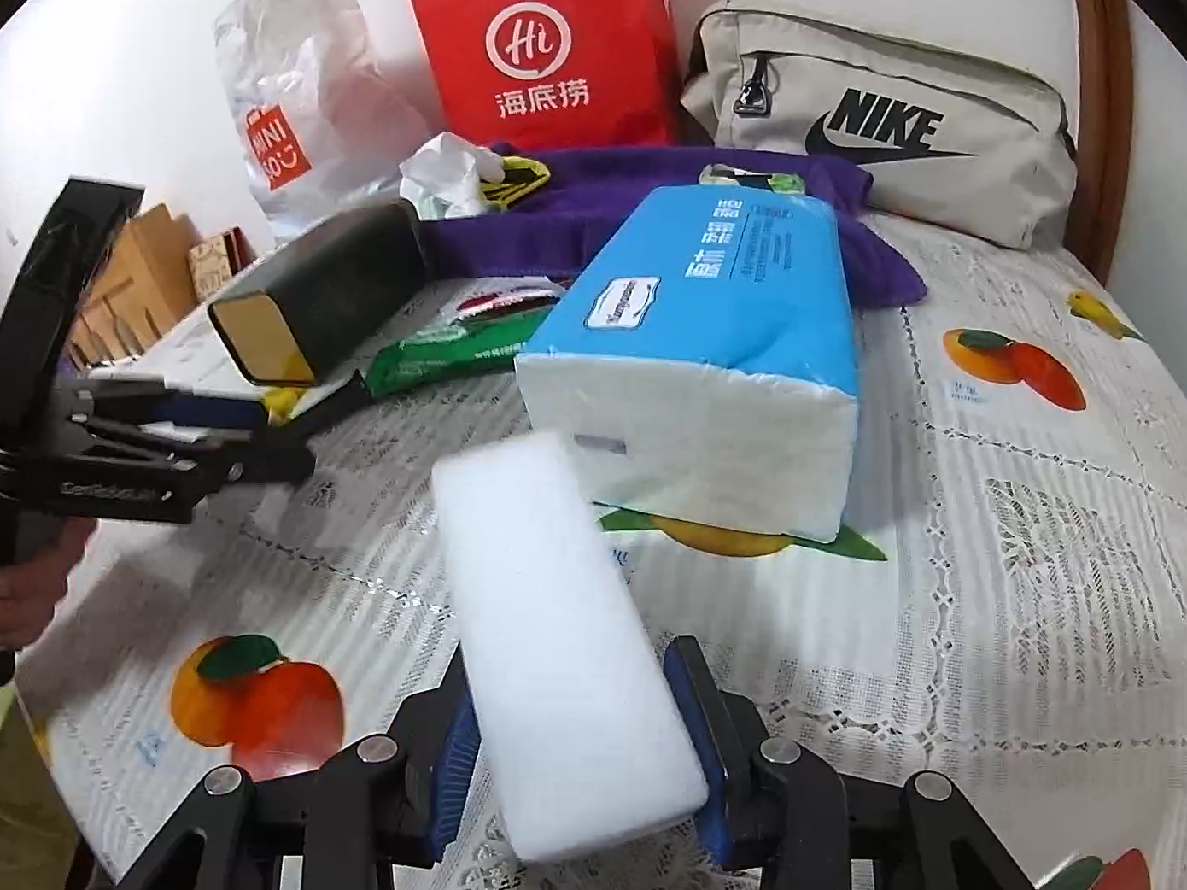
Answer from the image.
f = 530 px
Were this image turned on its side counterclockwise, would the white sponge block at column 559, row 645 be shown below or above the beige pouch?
below
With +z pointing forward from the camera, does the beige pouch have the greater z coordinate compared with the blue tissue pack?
yes
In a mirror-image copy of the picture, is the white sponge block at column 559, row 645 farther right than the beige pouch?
yes
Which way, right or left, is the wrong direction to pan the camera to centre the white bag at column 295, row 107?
right
